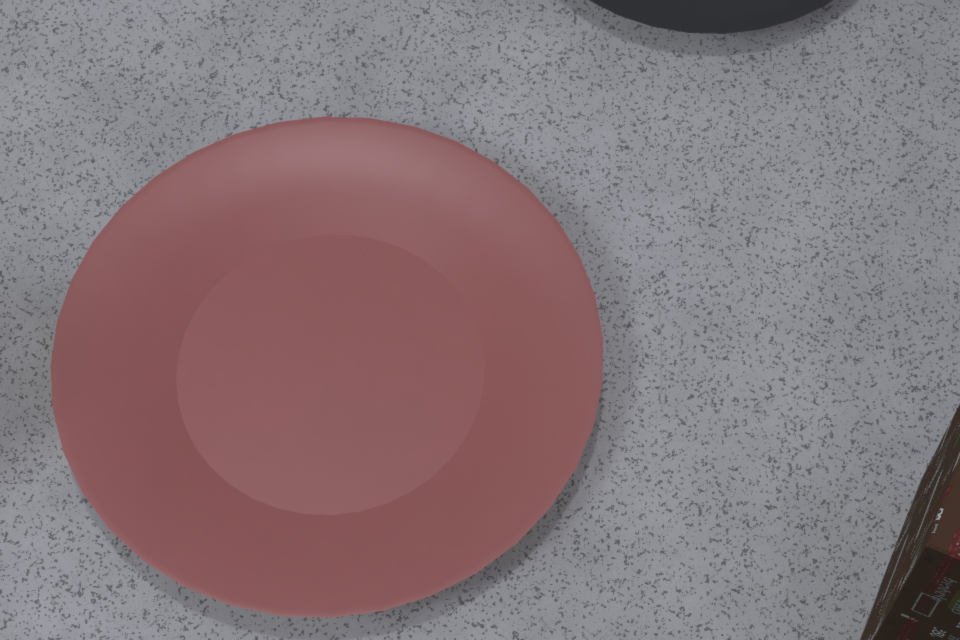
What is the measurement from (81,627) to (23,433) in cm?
7.7

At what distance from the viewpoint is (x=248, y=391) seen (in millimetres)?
723

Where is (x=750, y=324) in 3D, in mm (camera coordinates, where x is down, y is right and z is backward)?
(2, 99, -737)

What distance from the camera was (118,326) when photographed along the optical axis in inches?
28.54

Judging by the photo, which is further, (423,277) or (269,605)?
(423,277)

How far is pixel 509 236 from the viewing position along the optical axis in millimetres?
738

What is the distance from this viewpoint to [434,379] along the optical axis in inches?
28.51

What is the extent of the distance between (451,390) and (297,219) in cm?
9.0

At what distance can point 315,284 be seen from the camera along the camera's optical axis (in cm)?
74.1

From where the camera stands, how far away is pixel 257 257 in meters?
0.747

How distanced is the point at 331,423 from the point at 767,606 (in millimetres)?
165

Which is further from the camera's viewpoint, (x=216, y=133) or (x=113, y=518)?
(x=216, y=133)

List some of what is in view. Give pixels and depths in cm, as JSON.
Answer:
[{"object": "plate", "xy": [327, 367], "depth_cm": 72.7}]

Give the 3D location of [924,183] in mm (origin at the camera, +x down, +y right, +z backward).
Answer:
(-52, 168, -763)

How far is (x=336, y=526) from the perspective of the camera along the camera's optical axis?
0.698m

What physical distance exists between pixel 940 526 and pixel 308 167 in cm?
31.5

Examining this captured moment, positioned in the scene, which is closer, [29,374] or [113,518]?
[113,518]

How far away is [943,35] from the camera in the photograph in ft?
2.599
